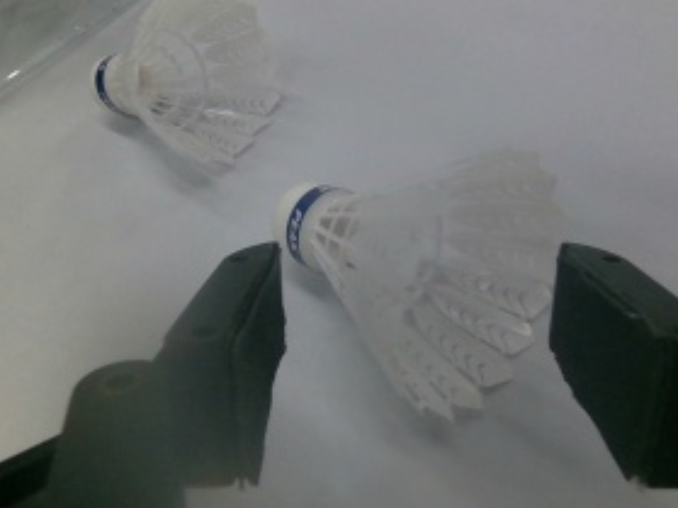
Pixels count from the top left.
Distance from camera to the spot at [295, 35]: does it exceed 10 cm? yes
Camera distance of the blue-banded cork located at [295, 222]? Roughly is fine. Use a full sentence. Seen from the camera, the blue-banded cork located at [295, 222] lies at a depth of 16 cm.
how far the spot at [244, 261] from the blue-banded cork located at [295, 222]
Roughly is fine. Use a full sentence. The vector from the spot at [244, 261] to the blue-banded cork located at [295, 222] has a length of 7 cm.
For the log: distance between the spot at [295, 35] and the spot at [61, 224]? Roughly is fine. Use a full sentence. Between the spot at [295, 35] and the spot at [61, 224], the distance is 13 cm.
